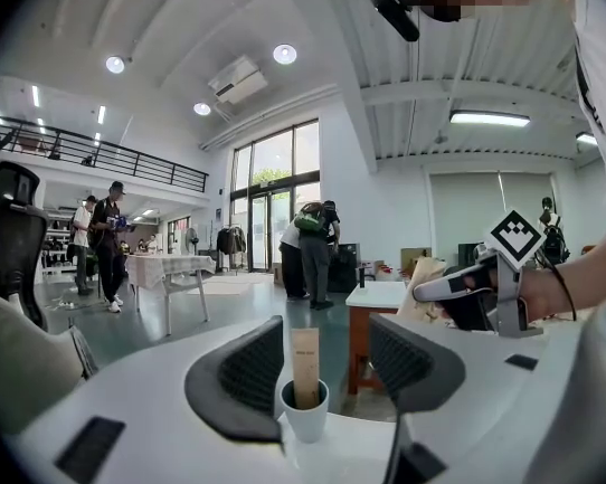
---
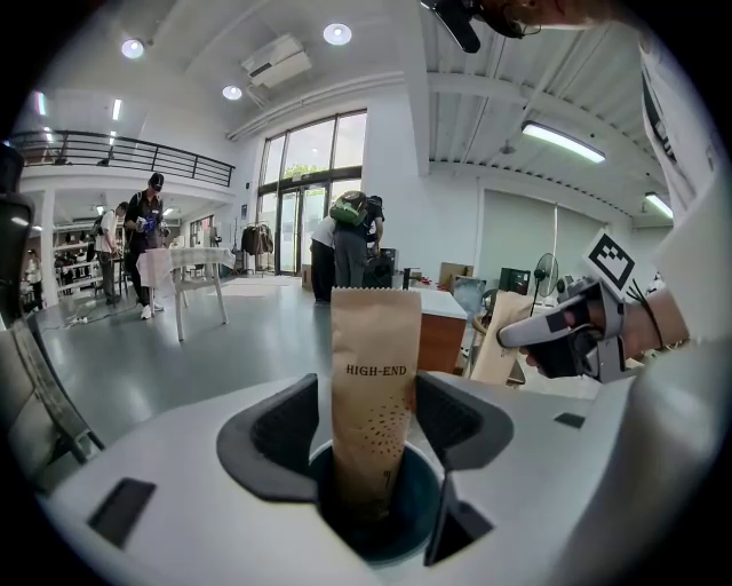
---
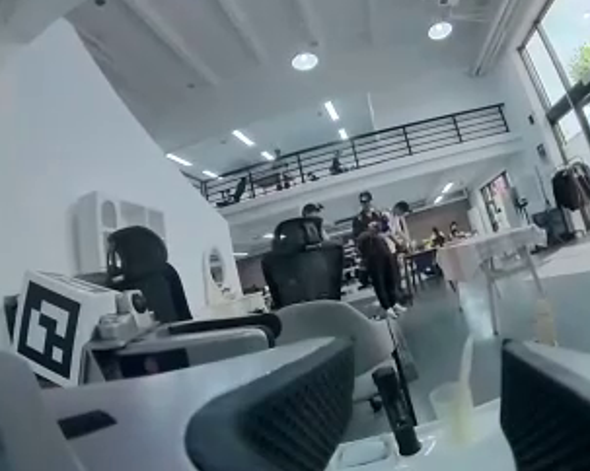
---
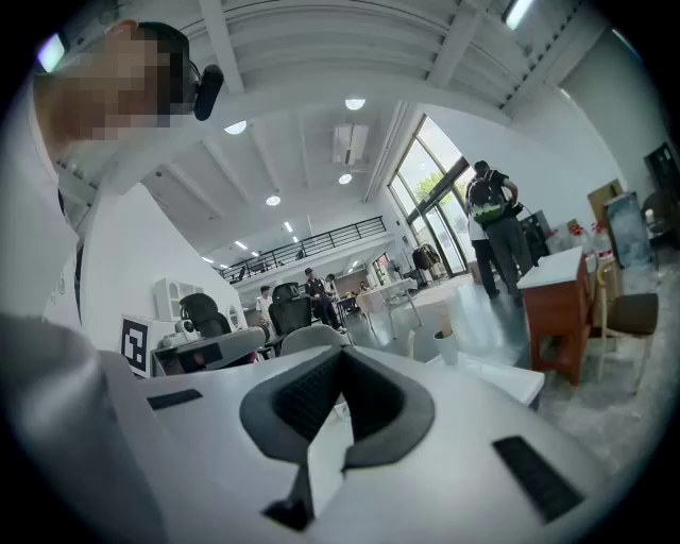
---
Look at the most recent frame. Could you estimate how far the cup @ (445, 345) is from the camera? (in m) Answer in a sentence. It's 0.48 metres away.
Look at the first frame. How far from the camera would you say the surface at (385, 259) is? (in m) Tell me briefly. Looks like 3.16 metres.
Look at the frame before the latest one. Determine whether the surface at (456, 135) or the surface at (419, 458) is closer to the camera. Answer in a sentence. It looks like the surface at (419, 458) is nearer.
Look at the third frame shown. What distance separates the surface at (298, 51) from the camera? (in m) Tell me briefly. About 6.73 metres from the camera.
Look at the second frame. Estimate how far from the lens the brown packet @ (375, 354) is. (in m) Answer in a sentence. That's 0.08 metres.
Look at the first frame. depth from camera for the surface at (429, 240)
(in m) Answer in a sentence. I'd estimate 2.74 metres.
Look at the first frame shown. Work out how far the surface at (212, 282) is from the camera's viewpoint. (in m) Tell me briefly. About 3.76 metres from the camera.
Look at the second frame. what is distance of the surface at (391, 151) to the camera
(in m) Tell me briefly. Maybe 2.88 metres.
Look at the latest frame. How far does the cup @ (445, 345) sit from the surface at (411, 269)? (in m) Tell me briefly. Around 6.00 metres.
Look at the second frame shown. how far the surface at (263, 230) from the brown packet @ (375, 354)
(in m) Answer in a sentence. That's roughly 5.10 metres.
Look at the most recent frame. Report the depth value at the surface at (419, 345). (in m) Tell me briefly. 1.62 metres from the camera.
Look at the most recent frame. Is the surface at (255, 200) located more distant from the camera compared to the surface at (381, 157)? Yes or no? yes
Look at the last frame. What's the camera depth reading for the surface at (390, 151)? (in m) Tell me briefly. Roughly 4.65 metres from the viewpoint.
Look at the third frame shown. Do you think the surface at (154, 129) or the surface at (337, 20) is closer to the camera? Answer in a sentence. The surface at (337, 20) is closest.
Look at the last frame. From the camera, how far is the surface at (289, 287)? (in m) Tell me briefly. Somewhere near 1.43 metres.
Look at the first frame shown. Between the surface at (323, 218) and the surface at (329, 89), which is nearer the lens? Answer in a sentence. That's the surface at (323, 218).
